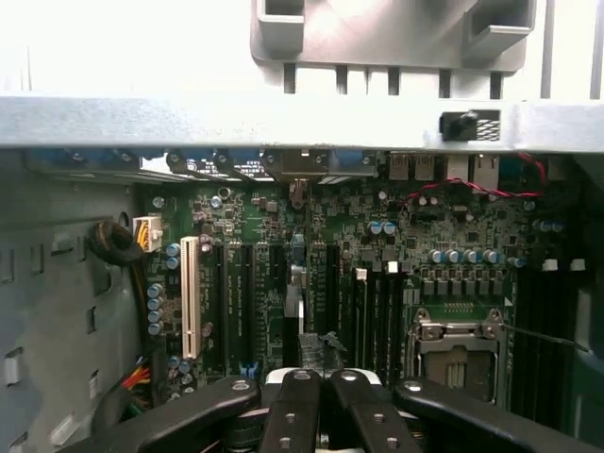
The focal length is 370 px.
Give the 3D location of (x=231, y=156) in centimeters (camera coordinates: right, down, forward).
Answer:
(-2.8, -3.0, 15.0)

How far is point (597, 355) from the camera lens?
0.867 feet

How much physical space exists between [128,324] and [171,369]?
0.05 metres

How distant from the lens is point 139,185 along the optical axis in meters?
0.27

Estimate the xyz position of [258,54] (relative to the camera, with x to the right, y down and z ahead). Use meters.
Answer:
(-0.032, -0.130, 0.273)

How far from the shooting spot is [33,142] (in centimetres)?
11.7

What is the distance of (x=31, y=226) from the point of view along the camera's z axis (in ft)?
0.54

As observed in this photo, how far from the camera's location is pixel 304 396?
0.10 m

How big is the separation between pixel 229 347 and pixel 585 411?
0.27 meters

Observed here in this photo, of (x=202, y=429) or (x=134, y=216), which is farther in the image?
(x=134, y=216)

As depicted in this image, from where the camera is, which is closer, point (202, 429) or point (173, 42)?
point (202, 429)

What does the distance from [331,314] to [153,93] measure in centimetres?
20.1

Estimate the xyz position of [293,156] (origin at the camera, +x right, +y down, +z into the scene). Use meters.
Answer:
(-0.003, -0.032, 0.158)

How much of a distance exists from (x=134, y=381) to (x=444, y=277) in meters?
0.23

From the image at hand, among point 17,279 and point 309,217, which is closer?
point 17,279

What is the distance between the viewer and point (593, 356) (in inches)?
10.54

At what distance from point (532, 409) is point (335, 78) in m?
0.29

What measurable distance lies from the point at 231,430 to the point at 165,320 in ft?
0.65

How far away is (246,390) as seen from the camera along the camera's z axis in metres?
0.10

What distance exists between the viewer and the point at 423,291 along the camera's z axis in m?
0.27

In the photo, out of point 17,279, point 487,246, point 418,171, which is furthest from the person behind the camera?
point 487,246

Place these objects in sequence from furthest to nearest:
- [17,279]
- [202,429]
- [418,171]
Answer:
[418,171] → [17,279] → [202,429]

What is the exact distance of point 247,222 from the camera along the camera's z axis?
10.61 inches
